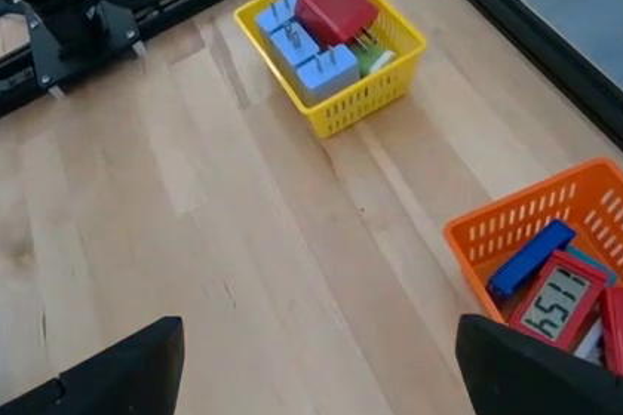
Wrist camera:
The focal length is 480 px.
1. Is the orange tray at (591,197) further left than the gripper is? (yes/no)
no
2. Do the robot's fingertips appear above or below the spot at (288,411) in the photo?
above
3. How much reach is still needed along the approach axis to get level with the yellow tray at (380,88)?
~32.4 centimetres
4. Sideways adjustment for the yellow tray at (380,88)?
right: 7.1 centimetres
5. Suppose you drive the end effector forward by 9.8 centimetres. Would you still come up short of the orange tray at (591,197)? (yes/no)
yes
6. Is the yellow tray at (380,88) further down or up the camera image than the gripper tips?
up
